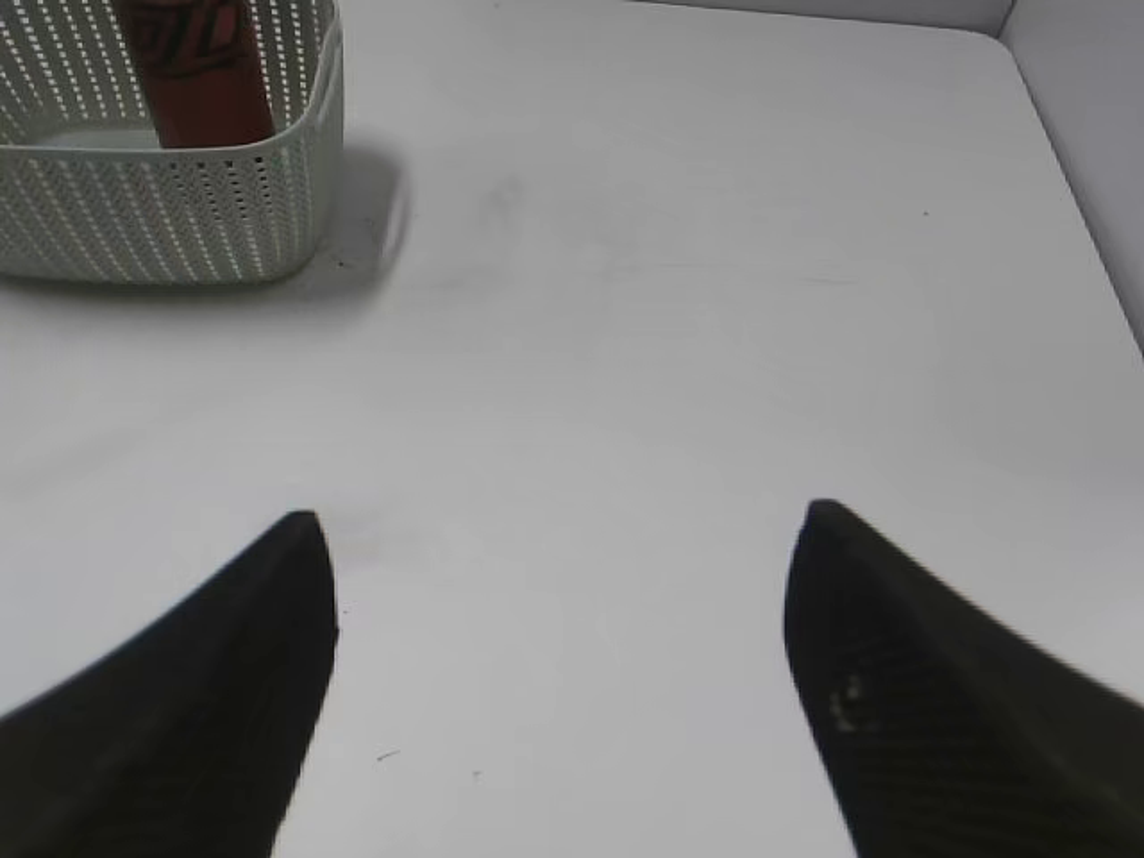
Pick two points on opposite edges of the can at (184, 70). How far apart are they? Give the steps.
Physical size ~ 5.1 cm
Edges: (140, 79), (259, 57)
Size in pixels = sqrt((259 - 140)**2 + (79 - 57)**2) = 121 px
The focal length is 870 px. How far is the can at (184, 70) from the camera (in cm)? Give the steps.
Depth = focal length * physical size / size in pixels = 870 * 5.1 / 121 = 36.7 cm
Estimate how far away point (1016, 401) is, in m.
0.396
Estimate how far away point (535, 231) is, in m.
0.464
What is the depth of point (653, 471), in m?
0.367
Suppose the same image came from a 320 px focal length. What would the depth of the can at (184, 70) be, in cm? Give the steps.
Depth = focal length * physical size / size in pixels = 320 * 5.1 / 121 = 13.5 cm
